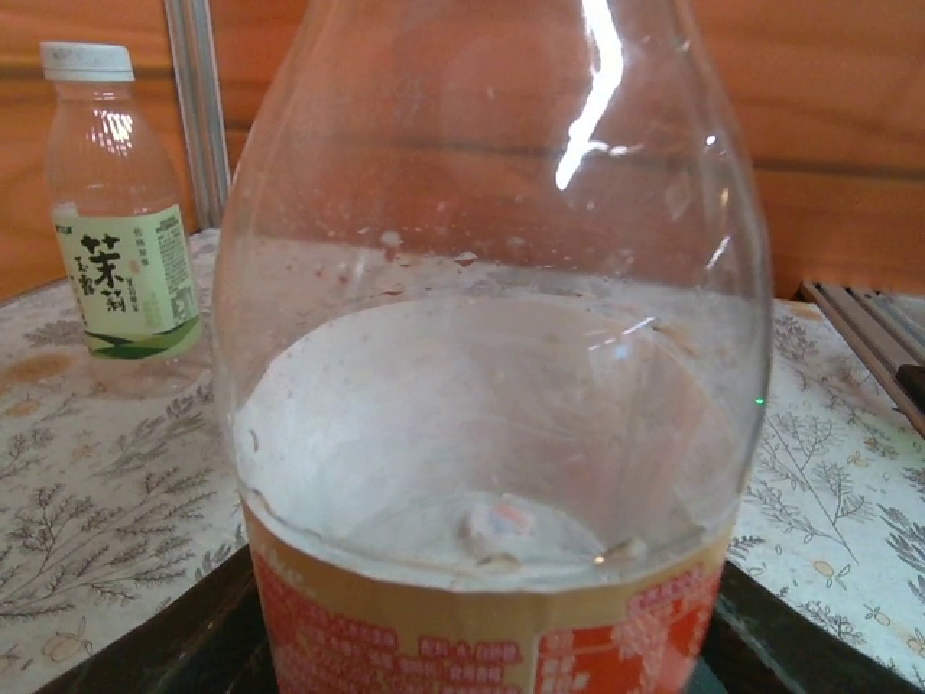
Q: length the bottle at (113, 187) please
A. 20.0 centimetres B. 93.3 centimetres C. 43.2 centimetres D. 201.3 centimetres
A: A.
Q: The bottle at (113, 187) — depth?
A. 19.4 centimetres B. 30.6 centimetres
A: B.
